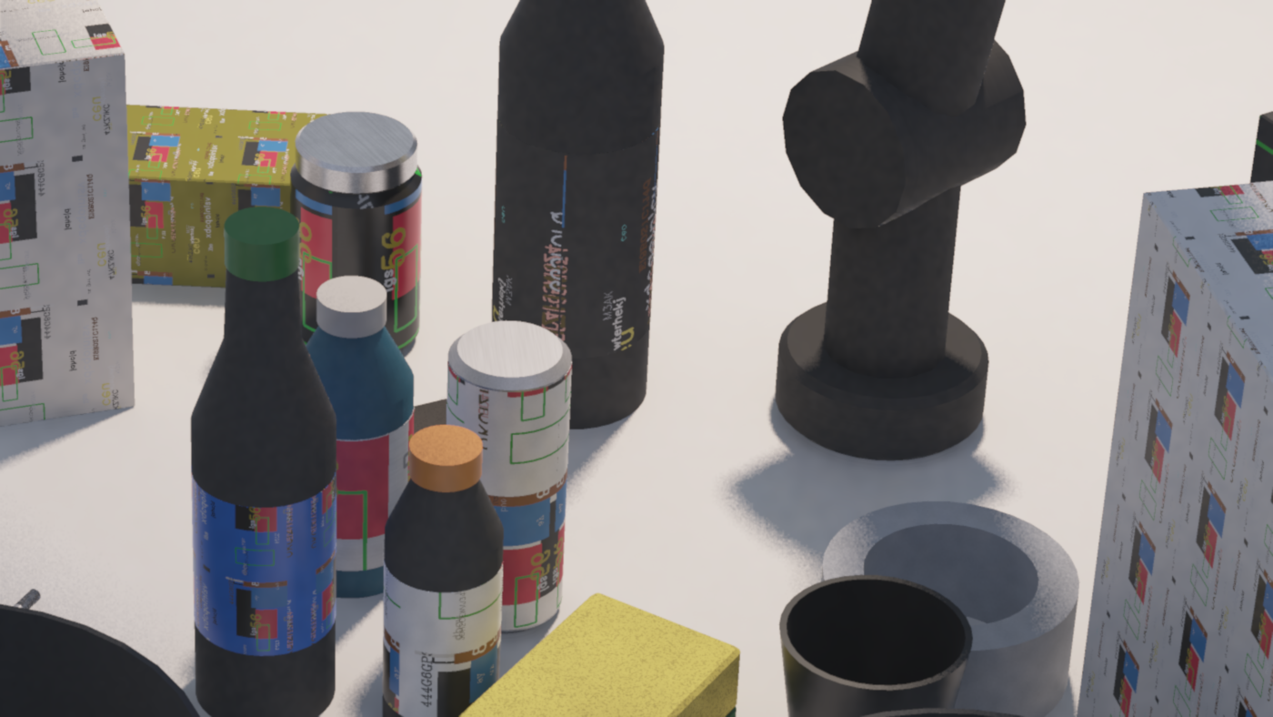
How far back from the lens is the can @ (519, 453)? 1.7 m.
Distance of the jar @ (359, 213) from the lens? 1.9 m.
As seen in the photo, which lies farther from the camera: the point at (1241, 469) or the point at (694, 337)? The point at (694, 337).
Which of these is closer to the viewer: the point at (863, 322) or the point at (843, 709)? The point at (843, 709).
Find the distance between the bottle @ (264, 492) and the camera. 1.6 m.
